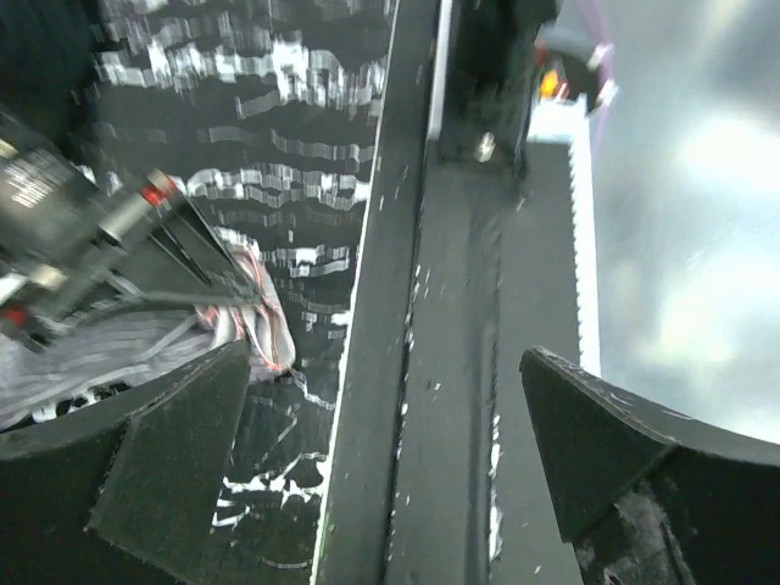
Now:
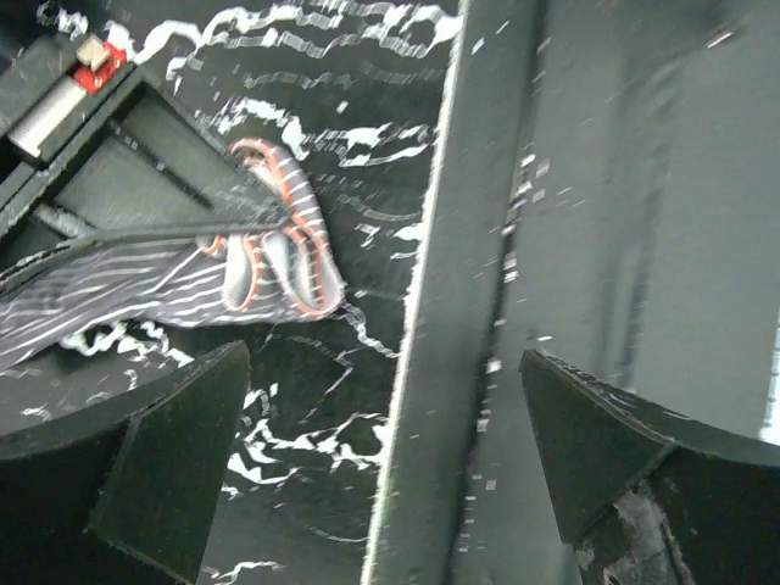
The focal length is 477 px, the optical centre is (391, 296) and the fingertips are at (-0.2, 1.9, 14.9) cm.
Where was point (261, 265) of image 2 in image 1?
[241, 328]
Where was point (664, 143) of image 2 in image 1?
[499, 259]
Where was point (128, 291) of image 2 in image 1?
[124, 358]
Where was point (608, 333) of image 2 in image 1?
[479, 379]
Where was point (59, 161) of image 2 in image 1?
[129, 242]
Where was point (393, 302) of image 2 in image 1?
[329, 367]
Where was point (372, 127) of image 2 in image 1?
[311, 247]
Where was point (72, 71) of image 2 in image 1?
[141, 190]
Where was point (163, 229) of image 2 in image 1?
[180, 295]
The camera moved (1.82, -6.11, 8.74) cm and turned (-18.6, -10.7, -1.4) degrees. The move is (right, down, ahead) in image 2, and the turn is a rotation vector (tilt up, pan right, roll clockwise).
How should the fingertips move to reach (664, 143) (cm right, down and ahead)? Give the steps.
Same point in image 1: (499, 259)
Lens distortion: small
Without the rotation = (499, 259) rotated by (18.6, 10.7, 1.4) degrees = (616, 89)
Shift in y = 89 − 143 = -54 px
Pixels from centre = 89 − 296 = -207 px
Depth = (focal length × move down − pixels from centre × move ahead) / shift = (477 × (-6.11) − (-207) × 8.74) / (-54) = (-2914.47 − (-1809.18)) / (-54) = -1105.29 / (-54) = 20.5 cm
Right of the camera ≈ 11.9 cm
Down from the camera ≈ -6.7 cm
Offset = (right, down, depth) − fingertips = (11.9, -6.7, 20.5) − (-0.2, 1.9, 14.9) = (12.1, -8.6, 5.6) cm
Between the fingers? no
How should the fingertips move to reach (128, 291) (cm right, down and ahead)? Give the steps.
Same point in image 1: (124, 358)
Lens distortion: small
Without the rotation = (124, 358) rotated by (18.6, 10.7, 1.4) degrees = (230, 197)
Shift in x = 230 − 128 = 102 px
Pixels from centre = 230 − 391 = -161 px
Depth = (focal length × move right − pixels from centre × move ahead) / shift = (477 × 1.82 − (-161) × 8.74) / 102 = (868.14 − (-1407.14)) / 102 = 2275.28 / 102 = 22.3 cm
Right of the camera ≈ -12.4 cm
Down from the camera ≈ -0.2 cm
Offset = (right, down, depth) − fingertips = (-12.4, -0.2, 22.3) − (-0.2, 1.9, 14.9) = (-12.2, -2.1, 7.4) cm
Between the fingers? no
